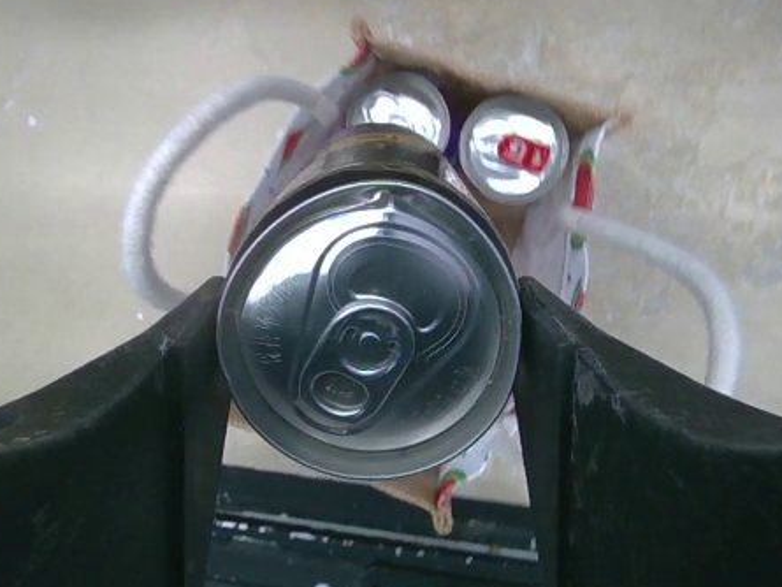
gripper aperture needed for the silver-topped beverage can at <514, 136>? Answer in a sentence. I'd say 51mm.
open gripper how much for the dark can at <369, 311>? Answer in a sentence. My estimate is 56mm.
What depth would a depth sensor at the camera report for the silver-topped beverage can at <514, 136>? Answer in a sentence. I'd estimate 328mm.
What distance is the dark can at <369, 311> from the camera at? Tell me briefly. Depth: 117mm.
